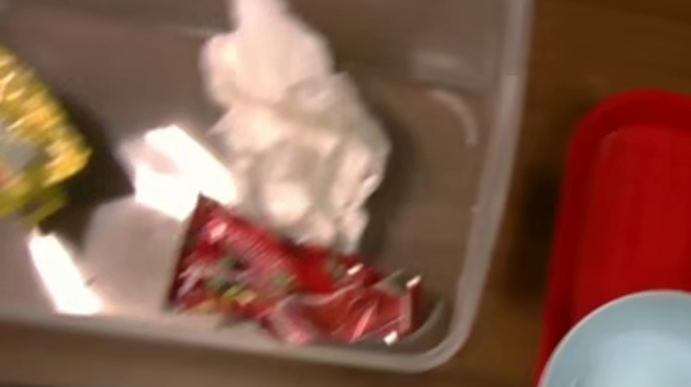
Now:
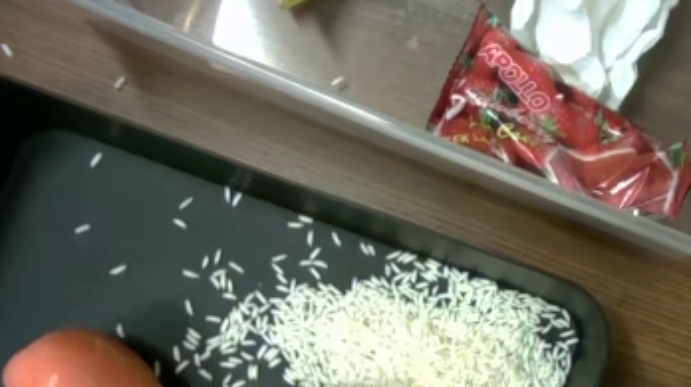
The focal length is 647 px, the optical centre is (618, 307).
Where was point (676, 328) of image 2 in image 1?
out of view
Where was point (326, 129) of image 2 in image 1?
[83, 328]
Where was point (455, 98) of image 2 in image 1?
[185, 275]
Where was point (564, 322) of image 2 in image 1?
out of view
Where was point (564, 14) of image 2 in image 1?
[279, 182]
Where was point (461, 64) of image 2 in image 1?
[188, 244]
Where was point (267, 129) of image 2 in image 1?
[20, 341]
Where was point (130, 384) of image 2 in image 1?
out of view
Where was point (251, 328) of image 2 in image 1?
out of view
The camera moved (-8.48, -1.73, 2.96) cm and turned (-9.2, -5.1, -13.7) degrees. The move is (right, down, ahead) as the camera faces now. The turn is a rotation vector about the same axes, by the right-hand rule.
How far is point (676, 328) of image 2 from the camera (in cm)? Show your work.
Match in image 1: out of view, so can't triangulate
Depth by eye ~ 30.3 cm
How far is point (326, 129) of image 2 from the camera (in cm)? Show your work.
Match in image 1: (83, 328)
Lens distortion: too large to triangulate
Depth by eye ~ 28.5 cm
